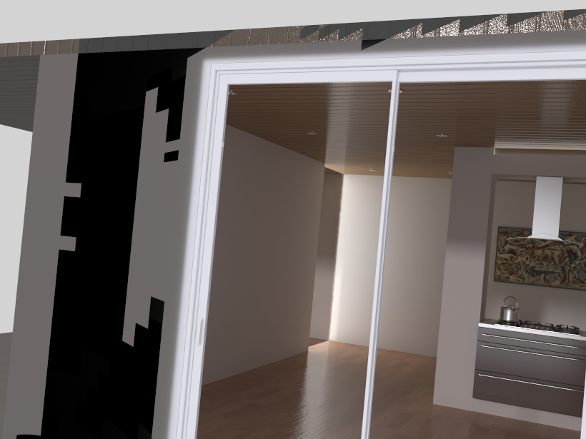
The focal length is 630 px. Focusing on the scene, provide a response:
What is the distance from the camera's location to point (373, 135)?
254 inches

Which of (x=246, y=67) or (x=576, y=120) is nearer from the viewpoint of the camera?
(x=246, y=67)

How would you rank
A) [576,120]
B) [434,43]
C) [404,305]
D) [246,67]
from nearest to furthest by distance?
[434,43]
[246,67]
[576,120]
[404,305]

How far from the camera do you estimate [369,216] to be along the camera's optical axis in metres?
10.0

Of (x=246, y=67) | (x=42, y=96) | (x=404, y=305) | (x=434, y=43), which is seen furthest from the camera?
(x=404, y=305)

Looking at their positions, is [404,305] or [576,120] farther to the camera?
[404,305]

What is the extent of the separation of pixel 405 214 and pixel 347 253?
3.70 ft

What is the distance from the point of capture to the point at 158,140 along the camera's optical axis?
398cm

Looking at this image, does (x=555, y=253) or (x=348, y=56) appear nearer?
(x=348, y=56)

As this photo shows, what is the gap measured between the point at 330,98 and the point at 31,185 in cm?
227

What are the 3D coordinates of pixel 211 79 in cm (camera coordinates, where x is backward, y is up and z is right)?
(-386, 85, -50)

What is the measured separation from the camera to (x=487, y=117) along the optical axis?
16.7 feet

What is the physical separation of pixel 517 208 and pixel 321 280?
3.24 m

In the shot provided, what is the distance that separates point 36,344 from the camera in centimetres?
429

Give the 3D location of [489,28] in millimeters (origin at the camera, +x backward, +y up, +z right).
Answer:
(-3188, 964, 991)

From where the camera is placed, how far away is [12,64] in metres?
4.80

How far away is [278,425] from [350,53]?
3271 millimetres

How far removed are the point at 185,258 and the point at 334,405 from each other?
2998mm

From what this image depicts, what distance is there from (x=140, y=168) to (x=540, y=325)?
439 cm

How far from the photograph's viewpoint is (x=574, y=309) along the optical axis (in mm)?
8738

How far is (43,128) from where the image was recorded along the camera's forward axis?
4386 mm

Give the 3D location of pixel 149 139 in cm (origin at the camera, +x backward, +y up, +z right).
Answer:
(-401, 50, -91)

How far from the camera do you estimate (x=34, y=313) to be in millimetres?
4314
